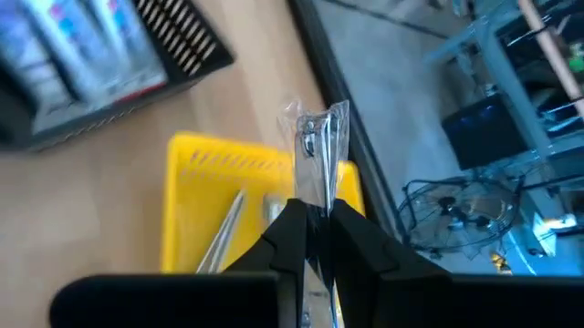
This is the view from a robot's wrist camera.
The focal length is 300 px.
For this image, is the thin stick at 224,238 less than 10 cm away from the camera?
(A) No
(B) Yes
(A)
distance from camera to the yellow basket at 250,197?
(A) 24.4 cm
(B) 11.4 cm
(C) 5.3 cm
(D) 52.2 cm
(A)
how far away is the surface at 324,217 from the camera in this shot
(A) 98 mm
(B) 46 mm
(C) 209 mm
(A)
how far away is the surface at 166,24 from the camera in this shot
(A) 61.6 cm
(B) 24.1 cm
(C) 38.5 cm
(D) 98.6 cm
(B)
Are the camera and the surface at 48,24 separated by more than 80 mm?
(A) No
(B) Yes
(B)
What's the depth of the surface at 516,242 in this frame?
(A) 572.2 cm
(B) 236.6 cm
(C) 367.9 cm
(B)
